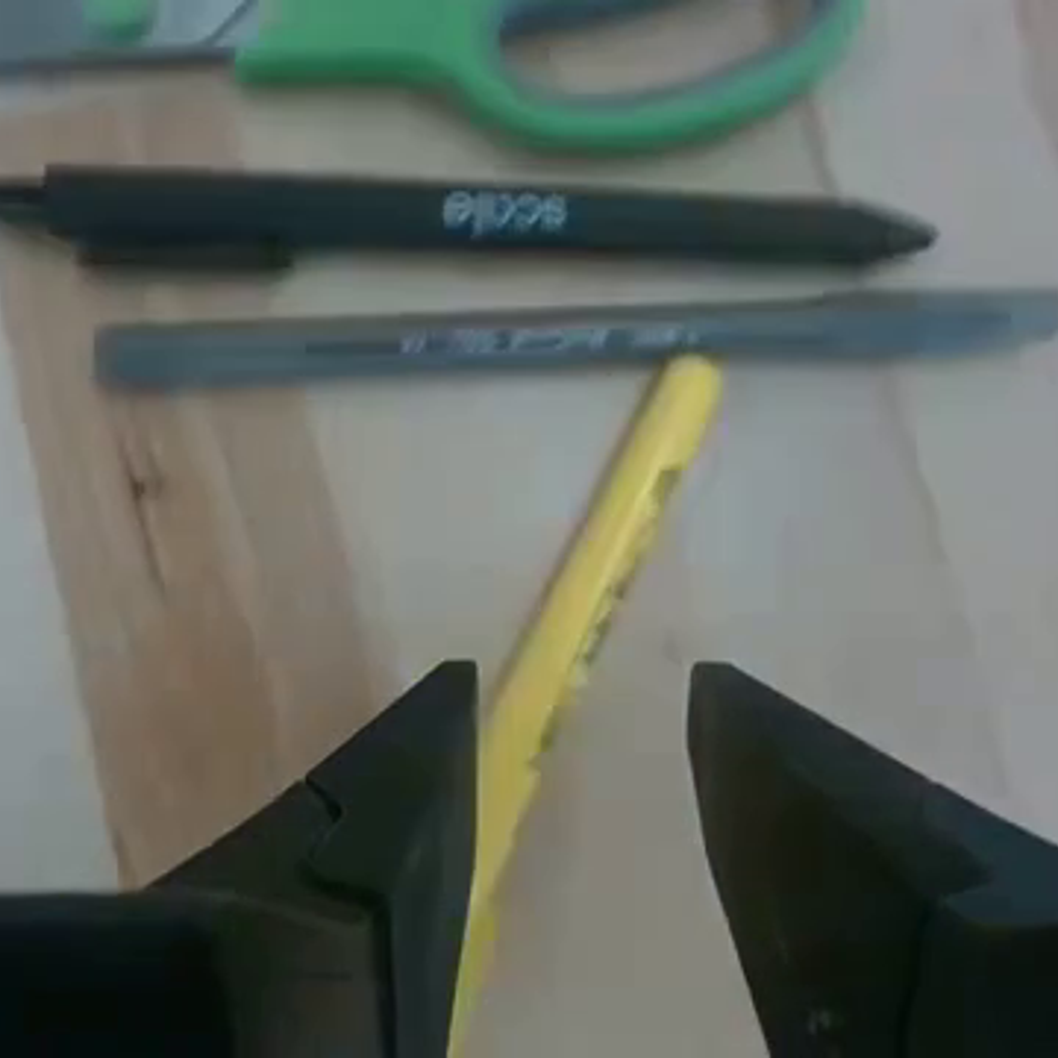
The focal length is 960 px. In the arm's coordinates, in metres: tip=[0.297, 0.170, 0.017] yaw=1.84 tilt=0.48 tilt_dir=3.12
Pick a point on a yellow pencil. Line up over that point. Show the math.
Yellow pencil: pixel (603, 559)
Spot straight below the gripper: (544, 684)
Gap right in the image ≈ 0.009 m
Gap up in the image ≈ 0.018 m
Image right, in the arm's axes = (cos(yaw), sin(yaw)) = (cos(1.84), sin(1.84)) = (-0.266, 0.964)
Image up, in the arm's axes = (-sin(yaw), cos(yaw)) = (-0.964, -0.266)
Move = gap right × image right + gap up × image up = 0.009 × (-0.266, 0.964) + 0.018 × (-0.964, -0.266) = (-0.020, 0.004) m
Goal = tip + move = (0.297, 0.170) + (-0.020, 0.004) = (0.277, 0.174) m
Length of the move = √((-0.020)² + 0.004²) = 0.02040 m
Already lined up (within 0.02 m)? 0.02040 ≥ 0.02, so no
